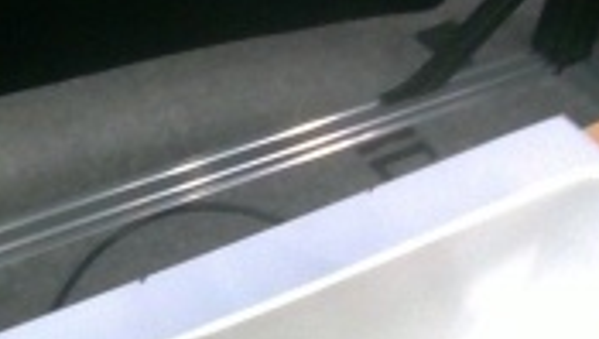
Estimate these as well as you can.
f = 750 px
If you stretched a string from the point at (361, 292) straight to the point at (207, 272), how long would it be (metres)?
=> 0.123m.
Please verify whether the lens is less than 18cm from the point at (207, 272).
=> No.
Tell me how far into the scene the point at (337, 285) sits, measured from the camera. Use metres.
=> 0.231m.
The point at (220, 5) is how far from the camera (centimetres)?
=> 122.7cm.
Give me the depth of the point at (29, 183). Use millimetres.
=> 1262mm.
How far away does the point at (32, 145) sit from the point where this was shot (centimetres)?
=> 132.4cm.
